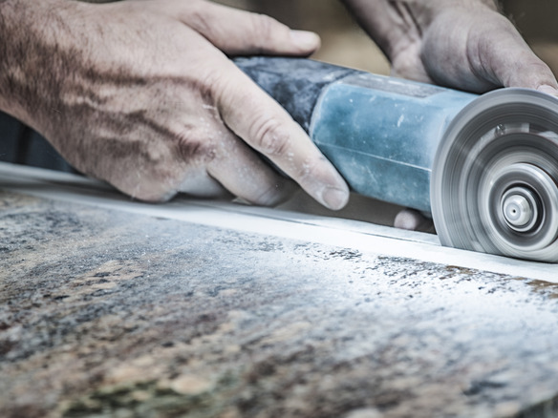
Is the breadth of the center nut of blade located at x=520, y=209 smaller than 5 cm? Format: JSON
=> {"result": true}
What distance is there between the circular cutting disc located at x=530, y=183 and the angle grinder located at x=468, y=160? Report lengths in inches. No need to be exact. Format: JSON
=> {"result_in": 2}
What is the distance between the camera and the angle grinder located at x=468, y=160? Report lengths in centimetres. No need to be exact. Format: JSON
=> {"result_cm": 61}
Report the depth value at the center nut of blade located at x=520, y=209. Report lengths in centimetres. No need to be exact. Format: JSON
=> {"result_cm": 58}
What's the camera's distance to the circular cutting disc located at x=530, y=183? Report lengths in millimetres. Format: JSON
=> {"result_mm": 579}
